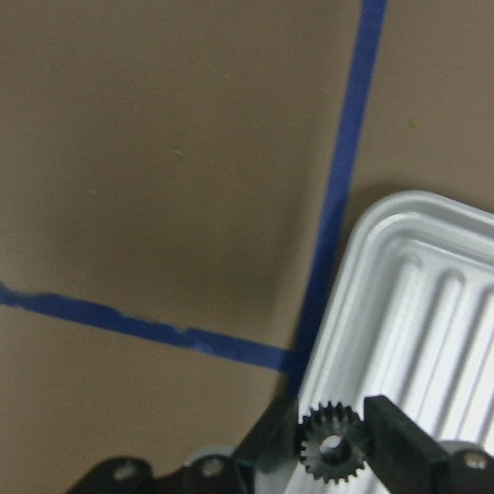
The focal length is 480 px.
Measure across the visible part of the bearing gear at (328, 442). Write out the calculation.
Real size ~ 1.7 cm
Edge pixels: (301, 442), (367, 442)
Size in pixels = 367 - 301 = 66 px
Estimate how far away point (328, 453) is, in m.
0.138
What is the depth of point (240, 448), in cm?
11.5
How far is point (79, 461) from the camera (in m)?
0.209
